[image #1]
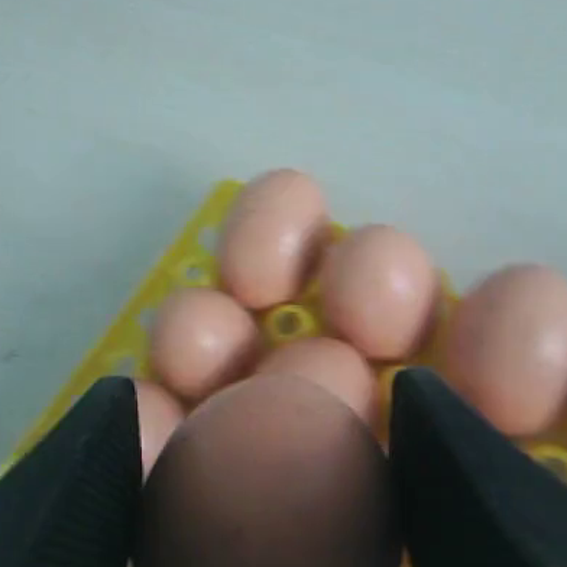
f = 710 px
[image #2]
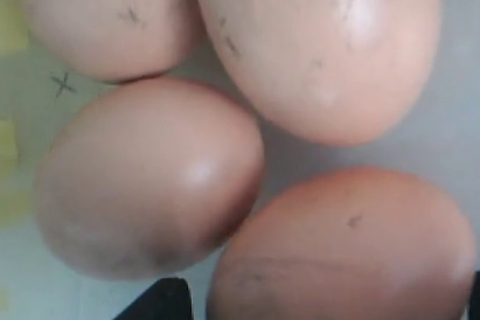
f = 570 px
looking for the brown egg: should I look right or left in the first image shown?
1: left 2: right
2

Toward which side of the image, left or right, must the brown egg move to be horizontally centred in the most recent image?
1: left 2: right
2

